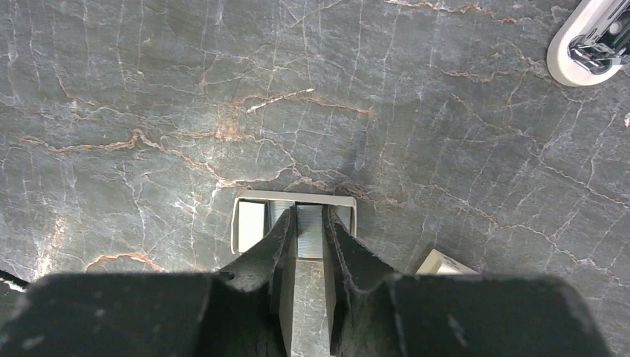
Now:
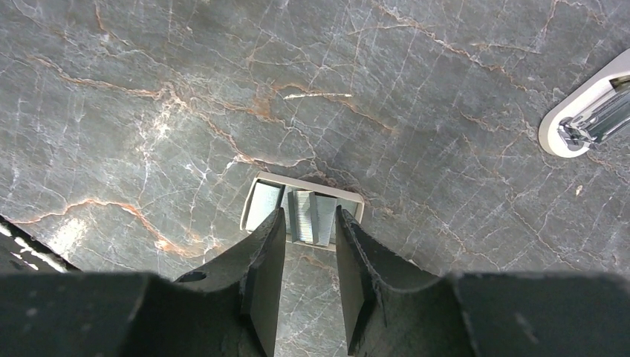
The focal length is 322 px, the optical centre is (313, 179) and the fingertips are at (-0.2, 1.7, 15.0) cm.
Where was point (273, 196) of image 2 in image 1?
[260, 213]
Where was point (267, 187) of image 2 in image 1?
[251, 205]
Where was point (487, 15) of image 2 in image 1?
out of view
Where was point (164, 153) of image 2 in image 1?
[152, 197]
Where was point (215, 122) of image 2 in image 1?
[188, 154]
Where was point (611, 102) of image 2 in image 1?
out of view
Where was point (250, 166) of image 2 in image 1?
[234, 189]
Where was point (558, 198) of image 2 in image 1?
[601, 137]
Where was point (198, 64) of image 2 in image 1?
[158, 103]
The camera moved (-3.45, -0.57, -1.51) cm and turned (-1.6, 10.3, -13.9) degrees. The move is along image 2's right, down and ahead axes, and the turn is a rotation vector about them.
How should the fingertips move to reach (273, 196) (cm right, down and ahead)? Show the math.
In image 1: (260, 213)
Lens distortion: small
With the camera's turn undone = (260, 213) rotated by (1.6, -10.3, 13.9) degrees = (193, 184)
Parallax in x = 193 - 273 = -80 px
Pixels from centre = 193 - 313 = -120 px
Depth = (focal length × move right - pixels from centre × move ahead) / parallax = (322 × (-3.45) - (-120) × (-1.51)) / (-80) = (-1110.9 - 181.2) / (-80) = -1292.1 / (-80) = 16.2 cm
Right of the camera = (x - centre x) × depth / focal length = (273 - 313) × 16.2 / 322 = -2.0 cm
Down from the camera = (y - centre y) × depth / focal length = (196 - 179) × 16.2 / 322 = 0.9 cm
From the fingertips = (right, down, depth) - fingertips = (-2.0, 0.9, 16.2) - (-0.2, 1.7, 15.0) = (-1.8, -0.8, 1.2) cm
Between the fingers? maybe
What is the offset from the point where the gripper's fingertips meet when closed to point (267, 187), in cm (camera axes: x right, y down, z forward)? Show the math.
In image 1: (251, 205)
Lens distortion: small
With the camera's turn undone = (251, 205) rotated by (1.6, -10.3, 13.9) degrees = (185, 173)
Parallax in x = 185 - 267 = -82 px
Pixels from centre = 185 - 313 = -128 px
Depth = (focal length × move right - pixels from centre × move ahead) / parallax = (322 × (-3.45) - (-128) × (-1.51)) / (-82) = (-1110.9 - 193.28) / (-82) = -1304.18 / (-82) = 15.9 cm
Right of the camera = (x - centre x) × depth / focal length = (267 - 313) × 15.9 / 322 = -2.3 cm
Down from the camera = (y - centre y) × depth / focal length = (187 - 179) × 15.9 / 322 = 0.4 cm
From the fingertips = (right, down, depth) - fingertips = (-2.3, 0.4, 15.9) - (-0.2, 1.7, 15.0) = (-2.1, -1.3, 0.9) cm
Between the fingers? no
